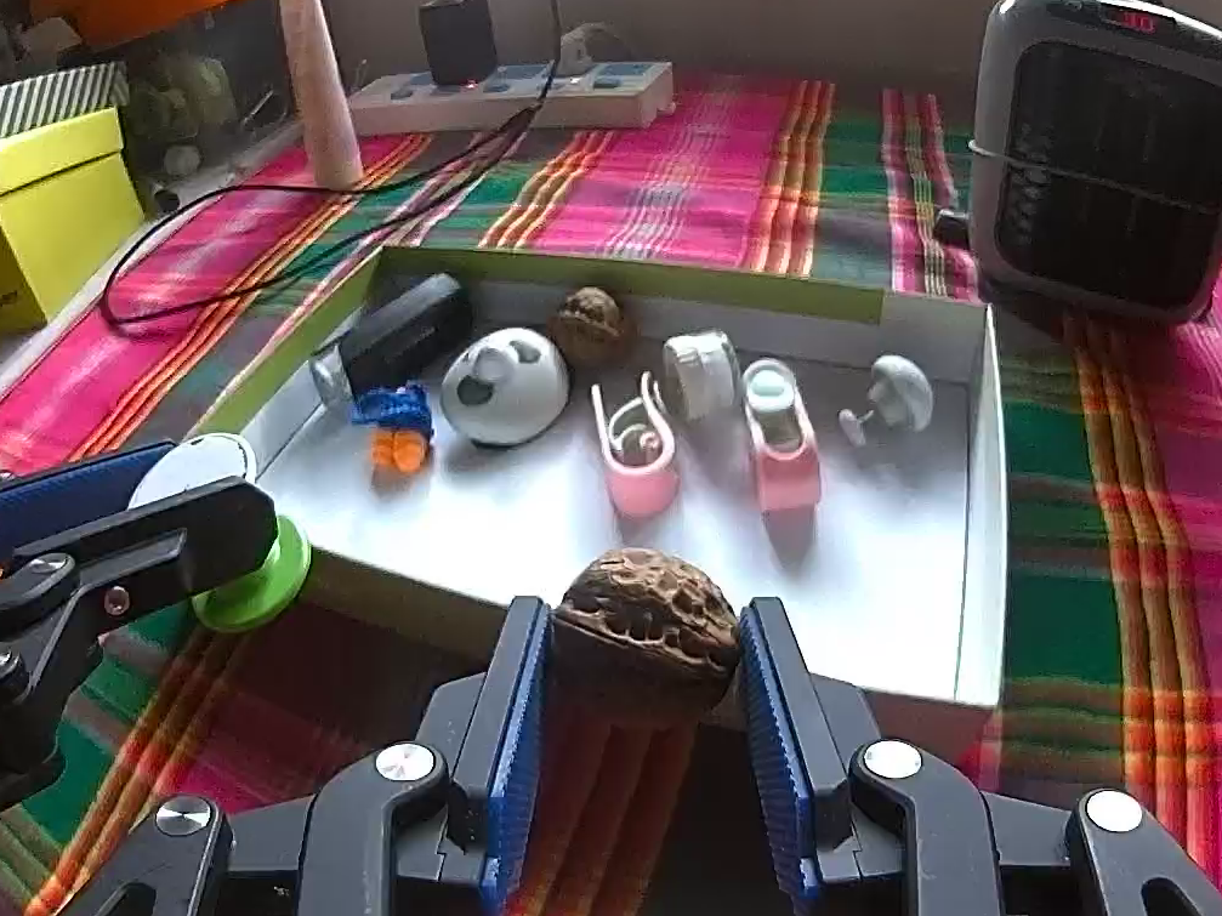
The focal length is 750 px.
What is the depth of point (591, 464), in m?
0.239
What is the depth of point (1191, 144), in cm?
20.6
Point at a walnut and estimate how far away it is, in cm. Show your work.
Location: (646, 633)
Edge pixels: (563, 599), (730, 682)
Apparent span = √((730 − 563)² + (682 − 599)²) = 186 px
Real span ≈ 2.8 cm
Depth = focal length × real span ÷ apparent span = 750 × 2.8 ÷ 186 = 11.3 cm
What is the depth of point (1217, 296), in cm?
28.6
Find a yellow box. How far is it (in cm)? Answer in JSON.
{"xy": [52, 189], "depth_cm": 36.6}
